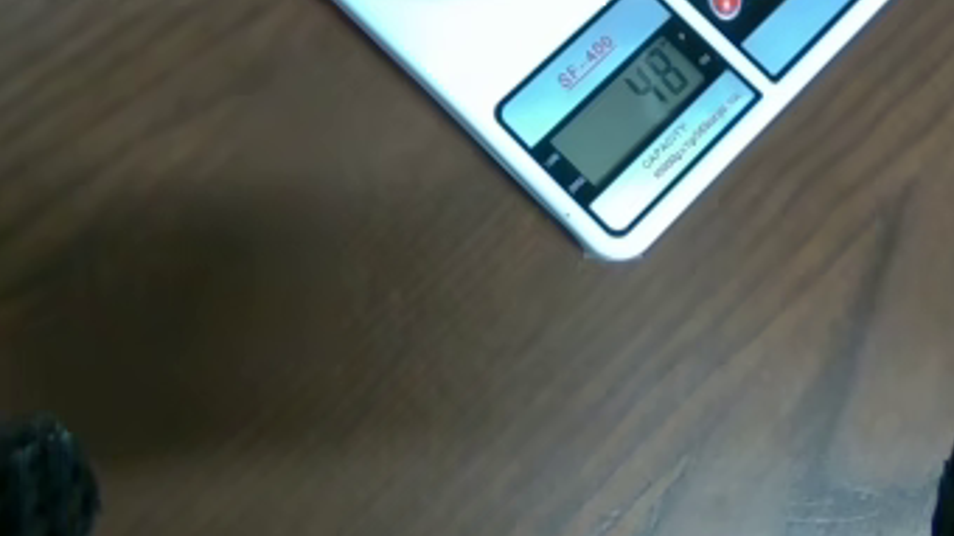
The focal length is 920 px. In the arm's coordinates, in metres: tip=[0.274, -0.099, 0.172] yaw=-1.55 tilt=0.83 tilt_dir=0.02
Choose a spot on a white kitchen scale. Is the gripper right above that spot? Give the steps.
White kitchen scale: pixel (744, 12)
Where the gripper would land: (520, 498)
Offset right in the image ≈ 0.071 m
Offset up in the image ≈ 0.148 m
Image right, in the arm's axes = (cos(yaw), sin(yaw)) = (cos(-1.55), sin(-1.55)) = (0.021, -1.000)
Image up, in the arm's axes = (-sin(yaw), cos(yaw)) = (1.000, 0.021)
Move = offset right × image right + offset up × image up = 0.071 × (0.021, -1.000) + 0.148 × (1.000, 0.021) = (0.149, -0.068) m
Goal = tip + move = (0.274, -0.099) + (0.149, -0.068) = (0.423, -0.167) m
Distance to move = √(0.149² + (-0.068)²) = 0.164 m
Lined up (within 0.02 m)? 0.164 ≥ 0.02, so no
